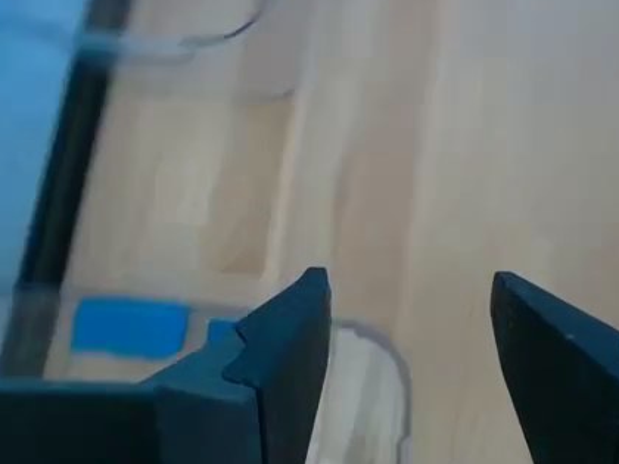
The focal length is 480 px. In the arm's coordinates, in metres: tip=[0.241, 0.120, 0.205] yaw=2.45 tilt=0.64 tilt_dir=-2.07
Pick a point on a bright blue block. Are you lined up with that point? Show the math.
Bright blue block: at (130, 326)
Going straight down, the gripper lands at: (433, 324)
Offset right in the picture ~ -0.193 m
Offset up in the picture ~ -0.001 m
Picture right, in the arm's axes = (cos(yaw), sin(yaw)) = (cos(2.45), sin(2.45)) = (-0.770, 0.638)
Picture up, in the arm's axes = (-sin(yaw), cos(yaw)) = (-0.638, -0.770)
Move = offset right * picture right + offset up * picture up = -0.193 * (-0.770, 0.638) + (-0.001) * (-0.638, -0.770) = (0.149, -0.122) m
Goal = tip + move = (0.241, 0.120) + (0.149, -0.122) = (0.390, -0.002) m
Length of the move = sqrt(0.149**2 + (-0.122)**2) = 0.193 m
Lined up (within 0.02 m)? 0.193 >= 0.02, so no
